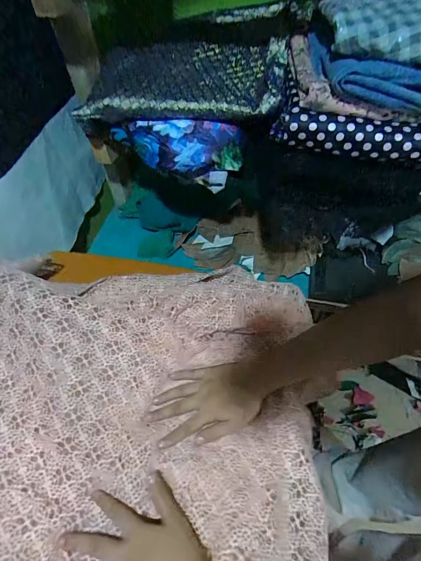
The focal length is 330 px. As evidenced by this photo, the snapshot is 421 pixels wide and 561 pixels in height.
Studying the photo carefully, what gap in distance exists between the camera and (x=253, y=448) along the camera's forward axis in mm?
407

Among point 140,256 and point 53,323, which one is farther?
point 140,256

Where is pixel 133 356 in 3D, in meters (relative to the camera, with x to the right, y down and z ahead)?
(-0.102, 0.102, 0.444)

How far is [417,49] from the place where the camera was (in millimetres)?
363

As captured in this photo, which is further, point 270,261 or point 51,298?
point 270,261

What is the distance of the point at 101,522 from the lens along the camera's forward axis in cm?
36.5

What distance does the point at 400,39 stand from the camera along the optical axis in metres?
0.36

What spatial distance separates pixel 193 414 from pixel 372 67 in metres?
0.47

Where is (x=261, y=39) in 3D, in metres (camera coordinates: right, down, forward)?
(0.091, -0.431, 0.592)

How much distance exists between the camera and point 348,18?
0.37 metres

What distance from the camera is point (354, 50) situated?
372 mm

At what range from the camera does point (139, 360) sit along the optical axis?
447 mm

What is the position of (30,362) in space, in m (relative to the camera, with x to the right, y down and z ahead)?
(-0.226, 0.104, 0.417)

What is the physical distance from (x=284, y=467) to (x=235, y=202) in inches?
23.71

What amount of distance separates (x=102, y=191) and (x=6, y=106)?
32.0 cm

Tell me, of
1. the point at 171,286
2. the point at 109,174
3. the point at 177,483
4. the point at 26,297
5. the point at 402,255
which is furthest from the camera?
the point at 109,174

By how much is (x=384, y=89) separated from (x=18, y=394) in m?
0.58

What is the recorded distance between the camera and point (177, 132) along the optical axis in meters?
0.51

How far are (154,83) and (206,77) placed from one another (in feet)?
0.27

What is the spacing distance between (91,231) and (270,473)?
2.271 feet

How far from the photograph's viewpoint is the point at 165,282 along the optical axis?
530mm

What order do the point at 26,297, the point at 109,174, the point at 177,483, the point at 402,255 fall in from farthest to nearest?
the point at 109,174 → the point at 402,255 → the point at 26,297 → the point at 177,483

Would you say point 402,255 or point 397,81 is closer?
point 397,81
